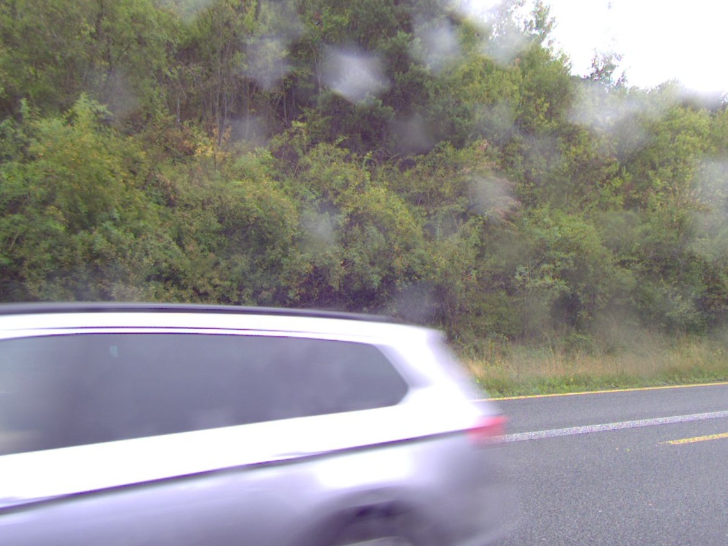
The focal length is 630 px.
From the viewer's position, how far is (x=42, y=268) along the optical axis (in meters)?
10.6

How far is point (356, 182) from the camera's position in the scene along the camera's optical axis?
56.6 feet

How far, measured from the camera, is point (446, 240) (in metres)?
15.2

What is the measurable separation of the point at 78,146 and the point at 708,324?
20.8m

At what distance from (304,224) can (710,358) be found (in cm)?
1150

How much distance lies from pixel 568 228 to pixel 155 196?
11.4 m

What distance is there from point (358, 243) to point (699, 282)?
12724mm

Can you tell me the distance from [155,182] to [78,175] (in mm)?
3806

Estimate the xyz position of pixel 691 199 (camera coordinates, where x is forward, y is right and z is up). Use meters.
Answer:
(22.50, 11.38, 2.45)

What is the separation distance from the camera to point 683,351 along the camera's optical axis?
18863 mm

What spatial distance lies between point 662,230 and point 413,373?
64.4 feet

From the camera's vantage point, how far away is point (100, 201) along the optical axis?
12.2m

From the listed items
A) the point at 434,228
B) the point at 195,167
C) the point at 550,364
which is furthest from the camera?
the point at 434,228

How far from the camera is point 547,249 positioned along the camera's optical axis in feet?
57.4

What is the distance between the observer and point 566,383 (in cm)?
324

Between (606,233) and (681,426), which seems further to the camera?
(606,233)

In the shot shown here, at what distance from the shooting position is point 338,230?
14768 millimetres

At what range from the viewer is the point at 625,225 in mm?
21525

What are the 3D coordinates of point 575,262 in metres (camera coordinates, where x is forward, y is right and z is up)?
(18.83, 6.22, 0.28)

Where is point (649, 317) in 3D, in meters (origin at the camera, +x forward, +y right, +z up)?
(20.82, 9.31, -1.40)

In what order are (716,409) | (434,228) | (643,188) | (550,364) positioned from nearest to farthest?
1. (550,364)
2. (716,409)
3. (434,228)
4. (643,188)

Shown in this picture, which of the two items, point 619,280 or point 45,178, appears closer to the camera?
point 45,178
